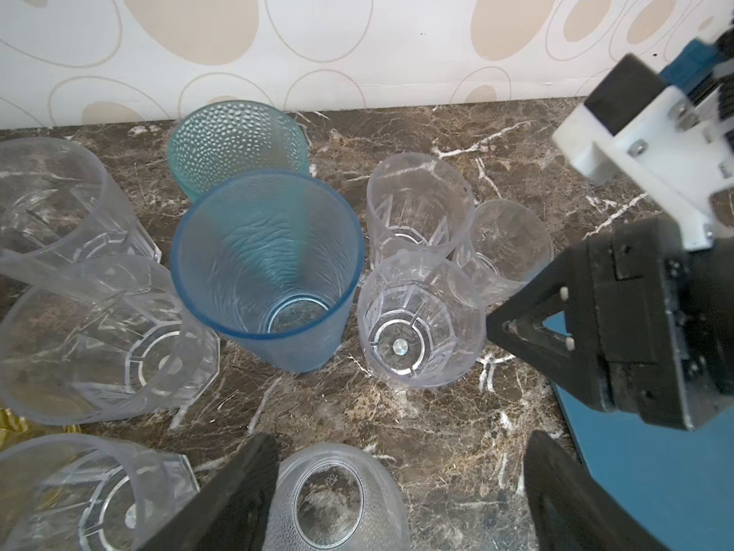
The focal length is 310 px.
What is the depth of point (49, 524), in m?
0.194
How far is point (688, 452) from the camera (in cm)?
27.9
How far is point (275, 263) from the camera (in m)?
0.224
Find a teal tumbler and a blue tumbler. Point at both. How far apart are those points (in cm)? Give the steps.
Teal tumbler: pixel (235, 136), depth ≈ 21.9 cm
Blue tumbler: pixel (269, 244), depth ≈ 20.4 cm
Offset across the image ≈ 7.8 cm
Depth offset = 21.9 - 20.4 = 1.5 cm
Total distance = sqrt(offset across the image^2 + depth offset^2) = sqrt(7.8^2 + 1.5^2) = 7.9 cm
